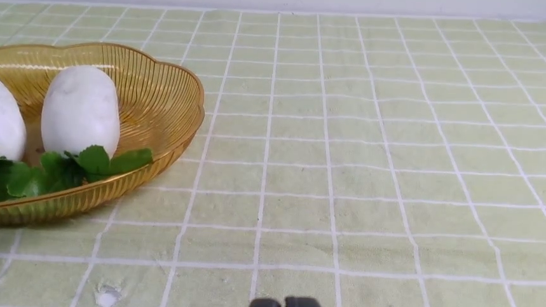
**The spot at column 444, row 123 vs the spot at column 320, row 184: is the first one farther from the camera? Return a boolean.**
True

**The spot at column 274, row 90 is how far from the camera in centimeters? Write numbers in words.**
Fifty-four centimetres.

**Tell me if the spot at column 411, row 57 is beyond 30 centimetres from the camera. Return a boolean.**
True

**Would you say the spot at column 0, row 147 lies more than 19 centimetres from where the camera is? Return a boolean.**
True

**Can you tell me which is farther away, the spot at column 203, row 240 or the spot at column 340, row 186?**
The spot at column 340, row 186.

